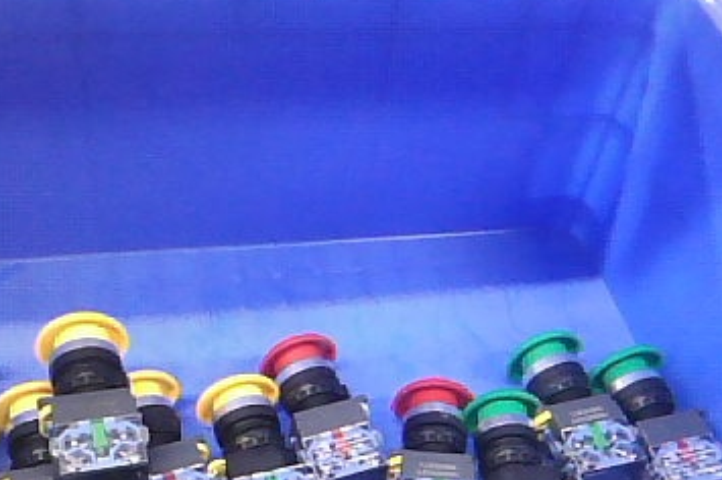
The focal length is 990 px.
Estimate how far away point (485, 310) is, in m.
0.531
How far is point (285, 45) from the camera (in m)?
0.449
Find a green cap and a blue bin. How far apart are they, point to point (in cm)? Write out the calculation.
Green cap: at (509, 399), depth ≈ 45.2 cm
Blue bin: at (428, 155), depth ≈ 51.6 cm
Gap in the image plane ≈ 12.9 cm
Depth gap = 51.6 - 45.2 = 6.4 cm
Distance = sqrt(gap in the image plane^2 + depth gap^2) = sqrt(12.9^2 + 6.4^2) = 14.4 cm
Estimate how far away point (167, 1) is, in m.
0.421
